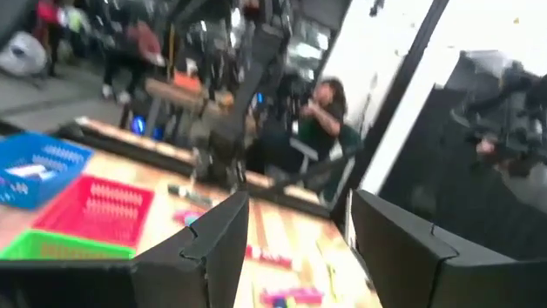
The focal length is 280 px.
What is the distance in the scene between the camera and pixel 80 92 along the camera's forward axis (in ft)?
11.527

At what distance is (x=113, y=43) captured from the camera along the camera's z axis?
3.429m

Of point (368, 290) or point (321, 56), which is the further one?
point (321, 56)

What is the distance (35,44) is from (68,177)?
3.598 meters

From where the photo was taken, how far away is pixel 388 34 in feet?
12.573

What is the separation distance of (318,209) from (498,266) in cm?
79.3

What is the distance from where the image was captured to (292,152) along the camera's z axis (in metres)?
2.217

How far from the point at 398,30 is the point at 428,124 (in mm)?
1713

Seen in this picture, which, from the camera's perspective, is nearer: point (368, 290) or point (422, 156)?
point (368, 290)

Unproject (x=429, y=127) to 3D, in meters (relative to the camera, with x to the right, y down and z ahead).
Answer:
(1.571, -0.266, 2.800)

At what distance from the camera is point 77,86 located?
11.831 feet

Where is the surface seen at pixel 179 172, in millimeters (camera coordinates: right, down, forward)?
(-234, 47, 709)

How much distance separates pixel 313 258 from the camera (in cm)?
58.9

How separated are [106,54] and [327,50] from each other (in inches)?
112.22

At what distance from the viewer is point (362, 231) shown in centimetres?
9.5

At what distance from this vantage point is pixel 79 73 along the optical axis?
3.669 meters

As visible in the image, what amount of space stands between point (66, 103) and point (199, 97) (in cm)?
221.7

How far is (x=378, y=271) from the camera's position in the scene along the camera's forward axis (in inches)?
3.35

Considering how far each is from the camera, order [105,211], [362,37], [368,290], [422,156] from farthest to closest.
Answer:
[362,37] → [422,156] → [368,290] → [105,211]

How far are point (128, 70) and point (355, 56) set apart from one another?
9.732 feet

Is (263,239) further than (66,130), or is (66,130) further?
(66,130)

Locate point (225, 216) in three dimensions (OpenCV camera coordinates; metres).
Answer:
(-0.014, 0.018, 0.081)

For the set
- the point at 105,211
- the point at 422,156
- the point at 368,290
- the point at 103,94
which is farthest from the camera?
the point at 103,94
